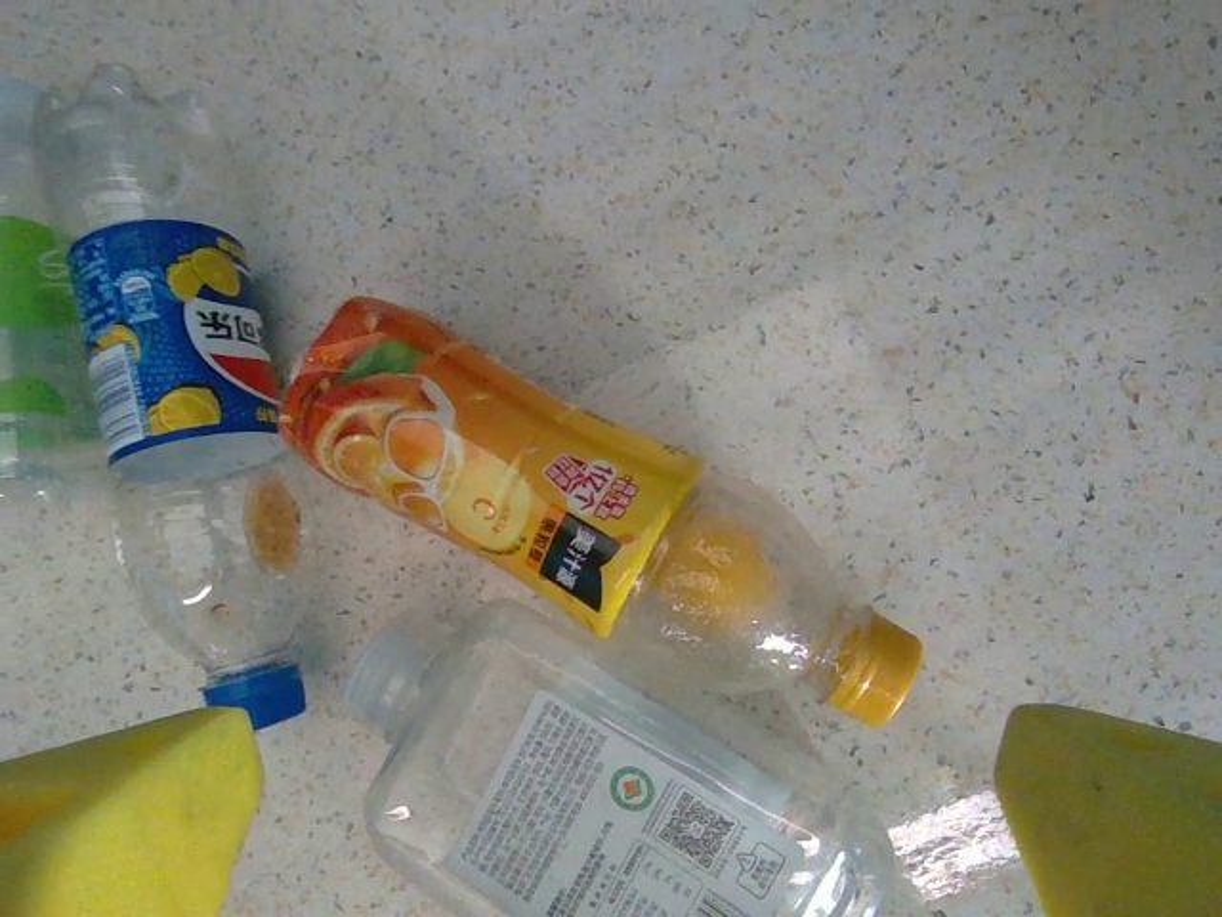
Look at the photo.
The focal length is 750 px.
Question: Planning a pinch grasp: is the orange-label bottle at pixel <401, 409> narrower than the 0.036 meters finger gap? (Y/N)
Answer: N

